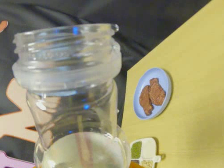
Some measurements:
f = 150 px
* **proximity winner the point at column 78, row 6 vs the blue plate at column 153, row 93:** blue plate at column 153, row 93
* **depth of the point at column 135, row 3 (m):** 0.811
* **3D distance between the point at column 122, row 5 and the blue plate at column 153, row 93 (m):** 0.722
